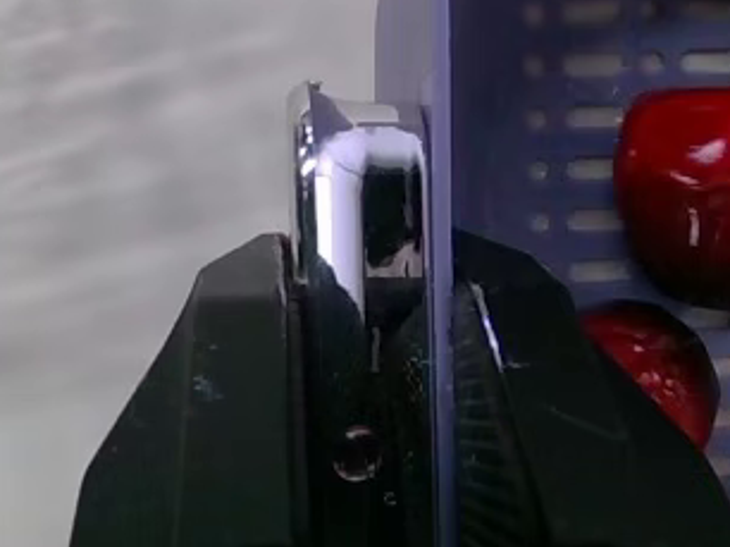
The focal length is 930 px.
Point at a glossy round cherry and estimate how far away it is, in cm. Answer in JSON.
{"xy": [647, 342], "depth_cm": 12.2}
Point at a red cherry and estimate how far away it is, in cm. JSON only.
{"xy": [728, 175], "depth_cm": 11.6}
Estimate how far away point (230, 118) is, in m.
0.138
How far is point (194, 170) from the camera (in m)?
0.139
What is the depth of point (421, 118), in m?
0.078
